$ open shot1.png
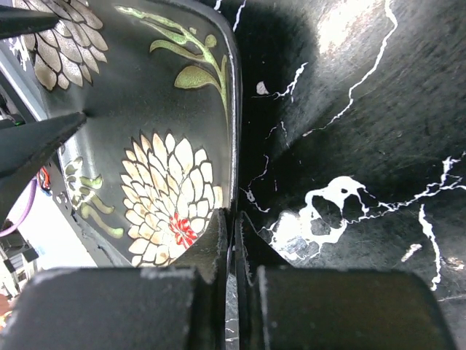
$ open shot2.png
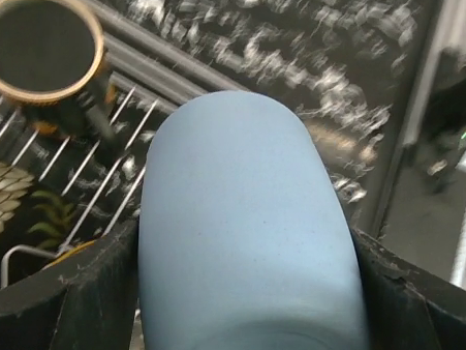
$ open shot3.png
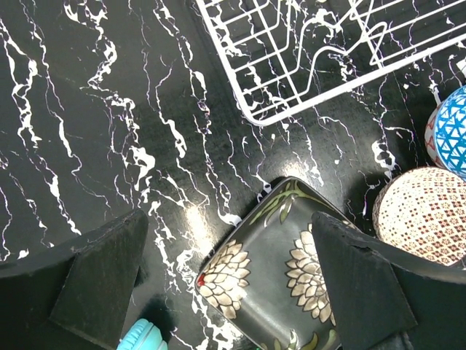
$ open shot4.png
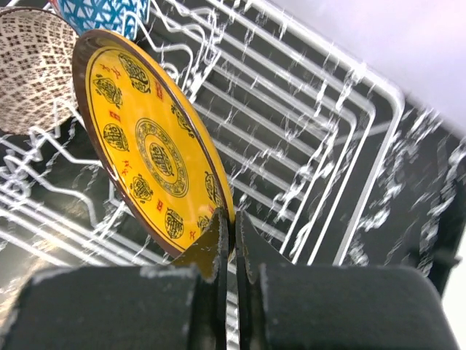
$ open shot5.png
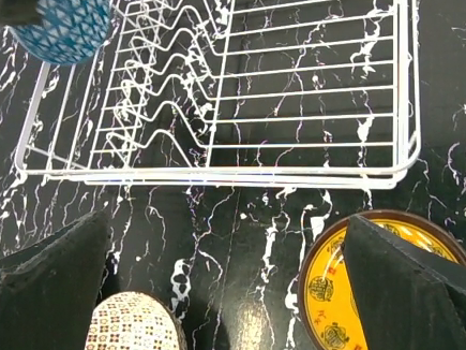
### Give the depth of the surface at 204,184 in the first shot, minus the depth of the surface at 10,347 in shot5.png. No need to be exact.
76 mm

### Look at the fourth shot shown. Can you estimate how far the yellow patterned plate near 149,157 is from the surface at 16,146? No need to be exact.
235 mm

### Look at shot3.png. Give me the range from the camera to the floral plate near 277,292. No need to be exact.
368 mm

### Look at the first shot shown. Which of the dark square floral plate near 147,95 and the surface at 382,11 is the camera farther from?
the dark square floral plate near 147,95

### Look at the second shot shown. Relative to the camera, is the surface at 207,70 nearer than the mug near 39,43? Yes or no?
no

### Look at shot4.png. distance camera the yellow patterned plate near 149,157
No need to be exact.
195 mm

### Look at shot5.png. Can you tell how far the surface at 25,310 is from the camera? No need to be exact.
90 mm

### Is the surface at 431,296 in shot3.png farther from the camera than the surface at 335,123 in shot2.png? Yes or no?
no

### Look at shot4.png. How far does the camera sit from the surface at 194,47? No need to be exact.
393 mm

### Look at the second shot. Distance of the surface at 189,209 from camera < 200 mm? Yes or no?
yes

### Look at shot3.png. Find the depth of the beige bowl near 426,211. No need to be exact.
306 mm

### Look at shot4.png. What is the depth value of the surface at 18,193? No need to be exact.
319 mm

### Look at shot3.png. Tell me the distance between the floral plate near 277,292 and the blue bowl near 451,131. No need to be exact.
278 mm

